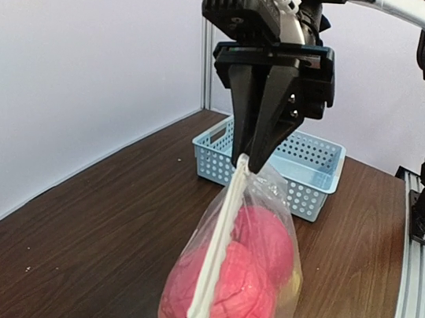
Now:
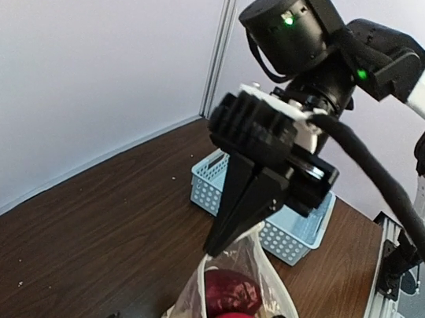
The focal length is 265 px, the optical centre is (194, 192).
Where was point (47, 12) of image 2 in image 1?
[38, 18]
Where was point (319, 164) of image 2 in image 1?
moved
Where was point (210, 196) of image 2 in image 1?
[215, 164]
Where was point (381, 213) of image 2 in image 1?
[400, 167]
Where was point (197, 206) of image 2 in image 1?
[205, 179]
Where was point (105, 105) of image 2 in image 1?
[103, 101]
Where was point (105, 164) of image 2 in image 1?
[111, 158]
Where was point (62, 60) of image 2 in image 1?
[57, 60]
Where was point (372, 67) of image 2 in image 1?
moved
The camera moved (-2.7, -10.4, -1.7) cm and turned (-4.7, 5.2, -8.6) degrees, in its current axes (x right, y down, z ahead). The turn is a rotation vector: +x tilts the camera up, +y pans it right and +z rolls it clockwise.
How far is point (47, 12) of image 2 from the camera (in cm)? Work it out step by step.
In image 1: (38, 18)
Lens distortion: too large to triangulate
Depth ≈ 34.5 cm
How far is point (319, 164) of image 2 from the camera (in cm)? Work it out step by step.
In image 1: it moved, so can't triangulate
Depth ≈ 16.8 cm
